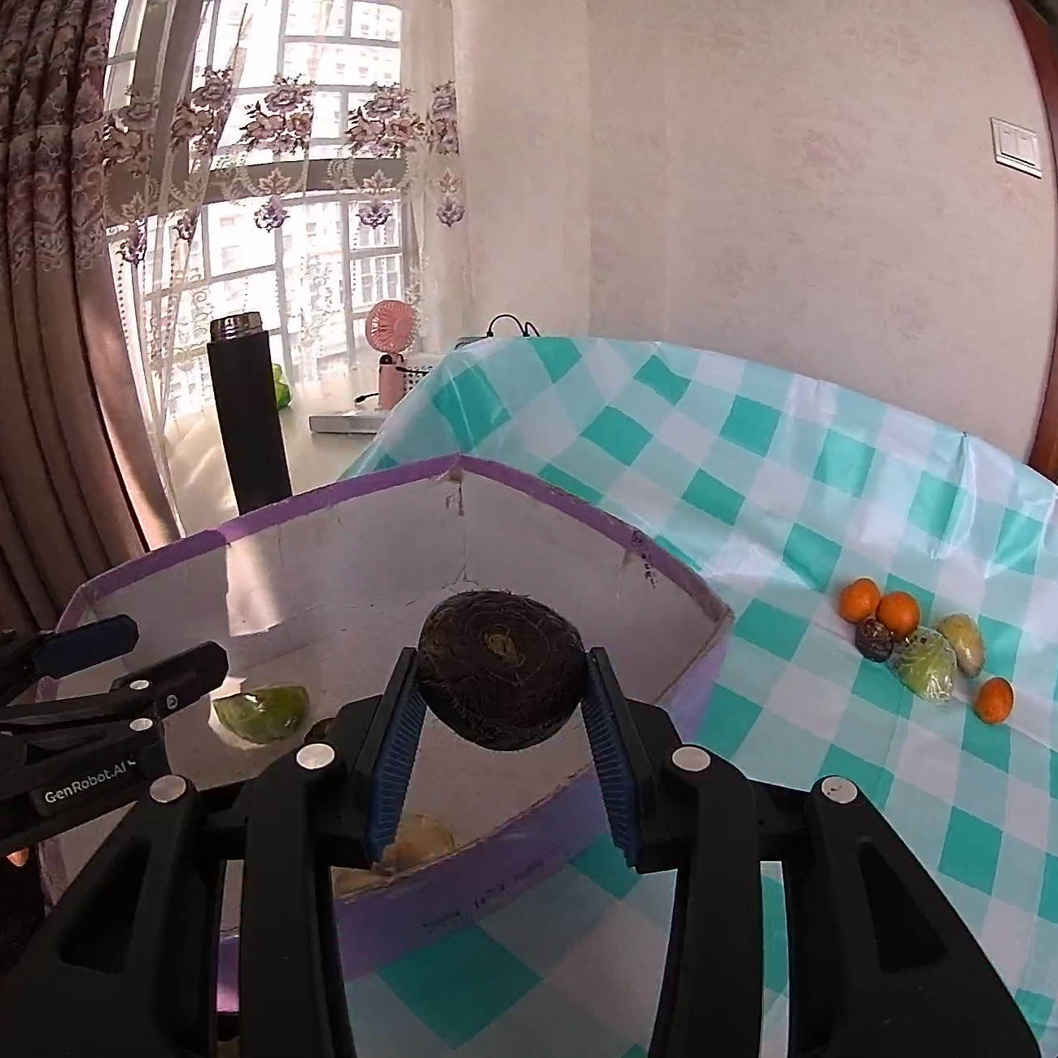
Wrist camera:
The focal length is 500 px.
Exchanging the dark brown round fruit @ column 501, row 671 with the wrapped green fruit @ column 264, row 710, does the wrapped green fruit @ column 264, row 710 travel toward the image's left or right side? Right
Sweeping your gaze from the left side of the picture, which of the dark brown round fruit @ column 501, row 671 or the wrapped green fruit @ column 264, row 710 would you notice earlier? The wrapped green fruit
